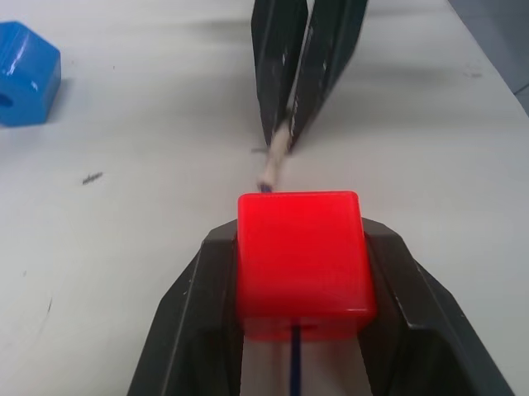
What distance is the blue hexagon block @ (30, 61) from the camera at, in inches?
5
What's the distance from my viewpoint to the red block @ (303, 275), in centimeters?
7
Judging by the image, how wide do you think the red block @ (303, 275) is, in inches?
1
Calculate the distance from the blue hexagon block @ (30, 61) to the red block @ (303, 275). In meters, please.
0.14
